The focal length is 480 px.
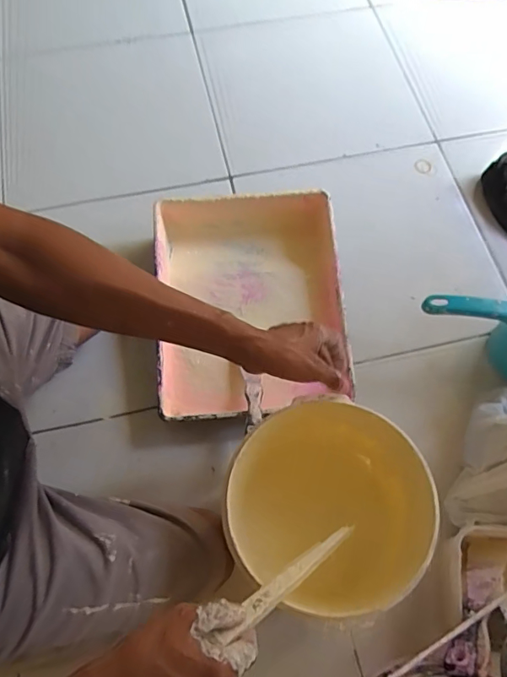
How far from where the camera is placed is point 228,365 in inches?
27.84

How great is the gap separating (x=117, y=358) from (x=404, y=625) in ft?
1.715

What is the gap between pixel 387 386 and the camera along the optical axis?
0.727 m

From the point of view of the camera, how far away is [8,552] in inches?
17.35

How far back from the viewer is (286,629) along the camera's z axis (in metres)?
0.607

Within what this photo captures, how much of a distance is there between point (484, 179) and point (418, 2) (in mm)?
622

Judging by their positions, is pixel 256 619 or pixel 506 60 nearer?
pixel 256 619

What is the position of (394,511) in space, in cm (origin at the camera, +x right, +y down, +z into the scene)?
(17.2, 21.2, 56.9)

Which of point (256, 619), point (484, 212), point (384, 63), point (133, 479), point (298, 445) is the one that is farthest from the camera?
point (384, 63)

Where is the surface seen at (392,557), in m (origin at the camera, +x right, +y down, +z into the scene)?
(0.165, 0.260, 0.550)

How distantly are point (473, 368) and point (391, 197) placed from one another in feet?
1.172

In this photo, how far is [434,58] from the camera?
1.328 meters

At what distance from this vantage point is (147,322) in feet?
1.385

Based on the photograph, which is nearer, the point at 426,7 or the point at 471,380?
the point at 471,380

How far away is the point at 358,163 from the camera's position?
90.8 centimetres

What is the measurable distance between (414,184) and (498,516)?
0.602 metres

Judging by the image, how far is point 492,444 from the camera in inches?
22.87

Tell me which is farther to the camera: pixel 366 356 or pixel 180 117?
pixel 180 117

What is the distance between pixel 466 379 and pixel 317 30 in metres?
0.821

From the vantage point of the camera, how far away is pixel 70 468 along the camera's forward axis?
2.262ft

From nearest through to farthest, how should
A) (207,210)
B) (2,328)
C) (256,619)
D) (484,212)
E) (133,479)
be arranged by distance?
(256,619), (2,328), (133,479), (207,210), (484,212)

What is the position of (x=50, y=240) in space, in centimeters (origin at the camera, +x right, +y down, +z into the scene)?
(-15.7, -7.5, 38.1)

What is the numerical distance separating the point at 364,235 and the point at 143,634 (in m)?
0.740
